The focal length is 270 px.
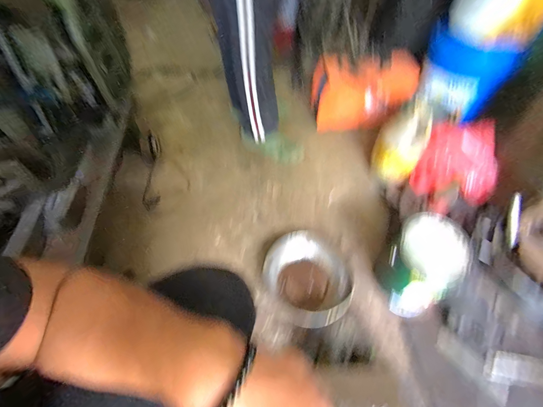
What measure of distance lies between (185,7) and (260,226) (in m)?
1.291

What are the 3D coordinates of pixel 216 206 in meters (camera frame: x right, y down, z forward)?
(-0.207, 0.012, 1.007)

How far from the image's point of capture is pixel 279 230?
95.1 cm

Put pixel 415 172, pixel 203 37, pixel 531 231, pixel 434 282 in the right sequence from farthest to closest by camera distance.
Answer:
pixel 203 37 > pixel 415 172 > pixel 531 231 > pixel 434 282

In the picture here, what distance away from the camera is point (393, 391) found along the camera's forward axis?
1.718ft

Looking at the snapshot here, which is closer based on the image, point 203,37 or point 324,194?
point 324,194

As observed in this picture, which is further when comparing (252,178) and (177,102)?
(177,102)

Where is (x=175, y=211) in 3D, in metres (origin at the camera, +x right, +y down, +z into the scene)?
(-0.364, 0.030, 1.026)

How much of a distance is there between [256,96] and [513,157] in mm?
917

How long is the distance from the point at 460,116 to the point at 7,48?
1.397m

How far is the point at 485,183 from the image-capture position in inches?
36.22

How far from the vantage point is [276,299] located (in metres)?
0.763

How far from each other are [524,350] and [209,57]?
1848 mm

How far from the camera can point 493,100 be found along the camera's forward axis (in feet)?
3.287

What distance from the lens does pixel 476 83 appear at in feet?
3.374

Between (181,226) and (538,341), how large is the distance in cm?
112.5

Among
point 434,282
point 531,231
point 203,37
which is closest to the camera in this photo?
point 434,282

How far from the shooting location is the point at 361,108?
1.159m

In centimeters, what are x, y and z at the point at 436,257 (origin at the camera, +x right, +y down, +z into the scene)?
(43.6, 14.3, 71.0)

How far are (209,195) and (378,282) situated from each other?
65.8 centimetres

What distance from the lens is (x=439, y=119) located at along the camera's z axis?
103.7 centimetres

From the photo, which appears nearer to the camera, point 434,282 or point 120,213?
point 434,282

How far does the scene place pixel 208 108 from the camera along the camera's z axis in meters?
1.743
